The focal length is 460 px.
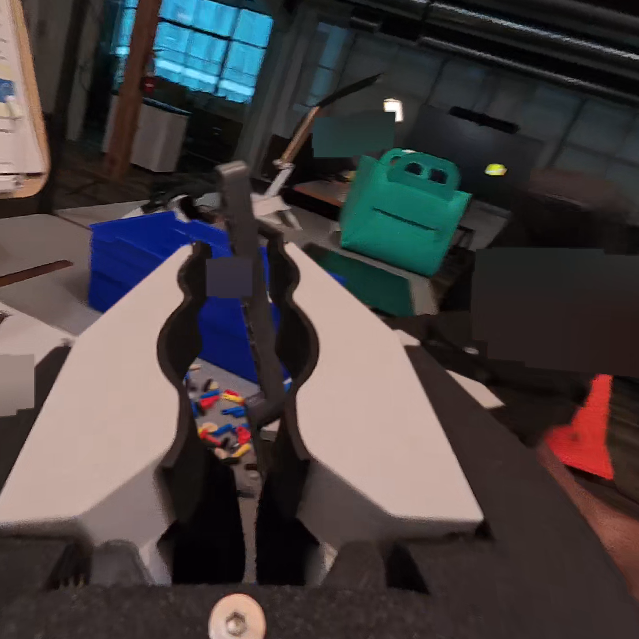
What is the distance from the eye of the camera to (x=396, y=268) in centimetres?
144.4

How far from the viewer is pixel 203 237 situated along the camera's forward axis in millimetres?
681

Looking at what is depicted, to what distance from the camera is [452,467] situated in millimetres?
77

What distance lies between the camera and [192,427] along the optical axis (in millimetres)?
79

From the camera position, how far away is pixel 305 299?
0.362ft

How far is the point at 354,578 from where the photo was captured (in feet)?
0.20

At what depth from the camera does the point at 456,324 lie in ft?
0.86

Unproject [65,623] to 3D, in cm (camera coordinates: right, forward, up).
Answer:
(-2.7, 4.7, -3.2)

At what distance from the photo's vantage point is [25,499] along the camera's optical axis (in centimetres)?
6.1

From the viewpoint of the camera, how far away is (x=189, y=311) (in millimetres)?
103

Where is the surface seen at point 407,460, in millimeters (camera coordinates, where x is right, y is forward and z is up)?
(13, 77, -22)

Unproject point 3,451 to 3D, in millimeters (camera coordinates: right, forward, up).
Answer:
(-50, 66, -21)
